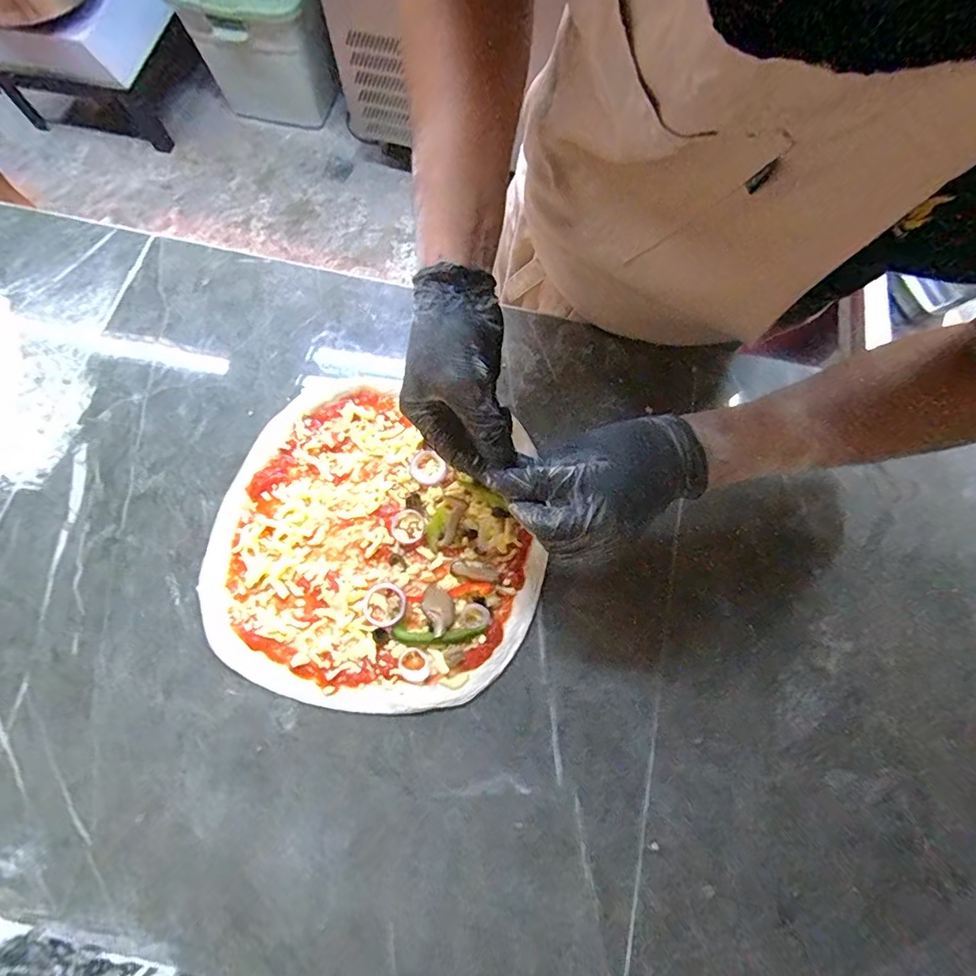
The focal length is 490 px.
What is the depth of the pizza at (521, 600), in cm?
42.9
